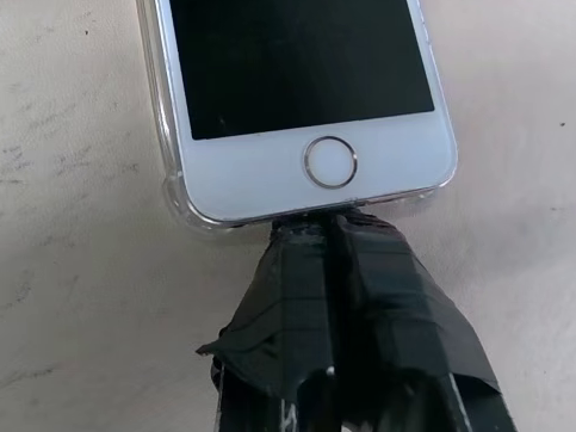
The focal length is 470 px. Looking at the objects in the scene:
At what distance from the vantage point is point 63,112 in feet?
0.302

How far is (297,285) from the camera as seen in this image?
0.221 ft

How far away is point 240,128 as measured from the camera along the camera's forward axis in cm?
9.0

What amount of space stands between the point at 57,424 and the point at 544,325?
0.361 feet

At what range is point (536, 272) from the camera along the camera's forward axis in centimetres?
11.9

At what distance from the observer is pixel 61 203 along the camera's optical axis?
90mm

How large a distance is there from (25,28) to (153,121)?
0.106 ft

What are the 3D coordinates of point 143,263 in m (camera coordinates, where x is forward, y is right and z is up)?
(0.093, -0.028, -0.009)

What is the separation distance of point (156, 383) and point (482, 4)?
0.122m

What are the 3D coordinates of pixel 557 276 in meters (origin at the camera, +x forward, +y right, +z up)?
(0.121, 0.068, -0.015)

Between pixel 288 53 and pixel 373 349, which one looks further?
pixel 288 53

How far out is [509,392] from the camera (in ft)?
0.372

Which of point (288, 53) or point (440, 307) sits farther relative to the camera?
point (288, 53)

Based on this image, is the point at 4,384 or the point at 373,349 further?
the point at 4,384

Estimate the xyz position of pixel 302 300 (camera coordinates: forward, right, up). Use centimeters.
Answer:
(6.5, 0.2, -1.1)

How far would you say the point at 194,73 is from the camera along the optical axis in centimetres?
9.0

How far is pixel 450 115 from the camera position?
11.6 centimetres

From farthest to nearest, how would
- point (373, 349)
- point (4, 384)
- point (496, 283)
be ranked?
point (496, 283) → point (4, 384) → point (373, 349)

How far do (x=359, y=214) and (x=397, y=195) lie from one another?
1.6cm

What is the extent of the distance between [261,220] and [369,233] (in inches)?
0.89

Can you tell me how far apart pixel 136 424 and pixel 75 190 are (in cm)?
4.6

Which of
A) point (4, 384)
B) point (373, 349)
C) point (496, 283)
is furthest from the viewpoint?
point (496, 283)

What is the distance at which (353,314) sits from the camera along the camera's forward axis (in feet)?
0.219
